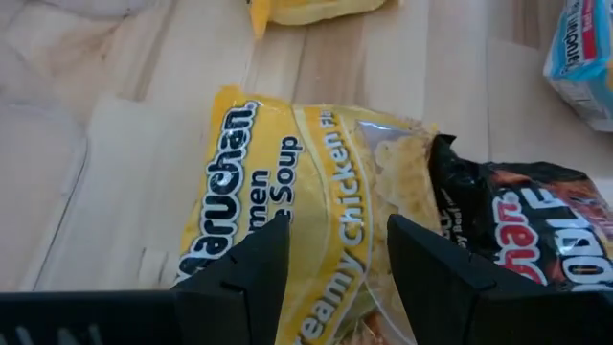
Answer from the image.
Input: In your own frame, how far and which ways do you need to move to touch the yellow packet at (316, 207)?
Output: left by 0.008 m; up by 0.008 m; forward by 0.001 m
Input: What forward distance along the gripper's pointing direction separates the fingertips from the black-red packet at (522, 225)?
Output: 0.010 m
Input: If I wanted my jaws lined up with the black-red packet at (522, 225), how far would I slide sideways?
a) right by 0.073 m
b) left by 0.073 m
Output: a)
